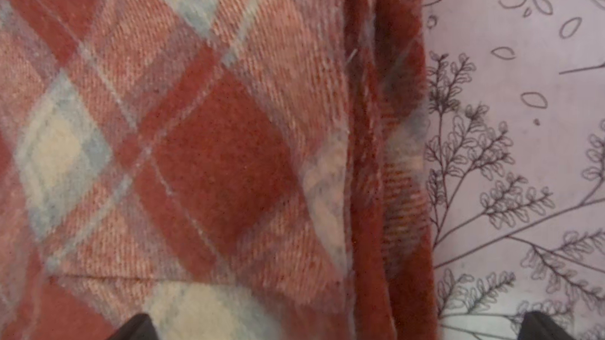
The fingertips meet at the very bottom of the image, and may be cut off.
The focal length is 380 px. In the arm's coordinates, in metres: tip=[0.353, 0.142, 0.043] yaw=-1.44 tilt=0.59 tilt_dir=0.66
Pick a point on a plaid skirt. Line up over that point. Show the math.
Plaid skirt: pixel (100, 115)
Spot straight below the gripper: (364, 290)
Error right in the picture ≈ -0.089 m
Error up in the picture ≈ 0.055 m
Picture right, in the arm's axes = (cos(yaw), sin(yaw)) = (cos(-1.44), sin(-1.44)) = (0.130, -0.991)
Picture up, in the arm's axes = (-sin(yaw), cos(yaw)) = (0.991, 0.130)
Move = error right * picture right + error up * picture up = -0.089 * (0.130, -0.991) + 0.055 * (0.991, 0.130) = (0.043, 0.095) m
Goal = tip + move = (0.353, 0.142) + (0.043, 0.095) = (0.396, 0.237) m
Distance to move = sqrt(0.043^2 + 0.095^2) = 0.104 m
Already lined up (within 0.02 m)? 0.104 >= 0.02, so no
